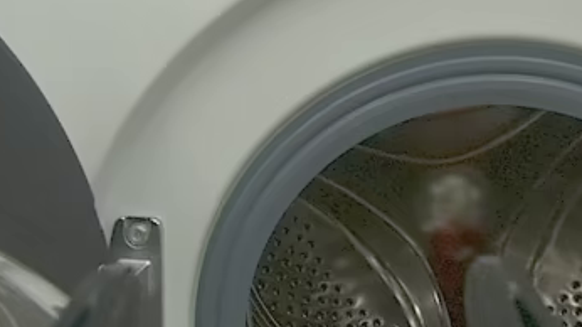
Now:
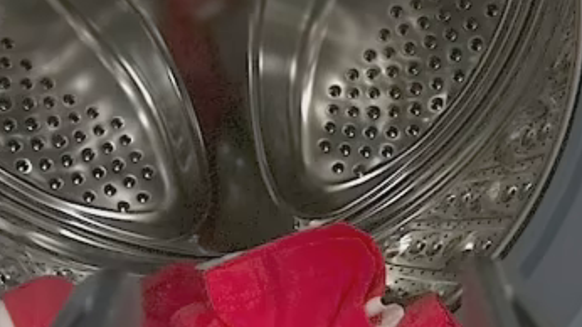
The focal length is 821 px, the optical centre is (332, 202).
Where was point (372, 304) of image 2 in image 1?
out of view
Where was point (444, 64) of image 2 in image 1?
out of view
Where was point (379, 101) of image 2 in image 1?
out of view
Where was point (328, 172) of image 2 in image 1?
out of view
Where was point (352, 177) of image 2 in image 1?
out of view
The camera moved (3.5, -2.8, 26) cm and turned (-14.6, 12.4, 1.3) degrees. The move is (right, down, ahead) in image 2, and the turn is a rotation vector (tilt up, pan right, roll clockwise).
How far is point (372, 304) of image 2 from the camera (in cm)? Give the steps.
Match in image 1: out of view, so can't triangulate
Depth: about 34.4 cm
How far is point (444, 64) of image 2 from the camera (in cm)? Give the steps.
Match in image 1: out of view, so can't triangulate
Depth: about 55.8 cm
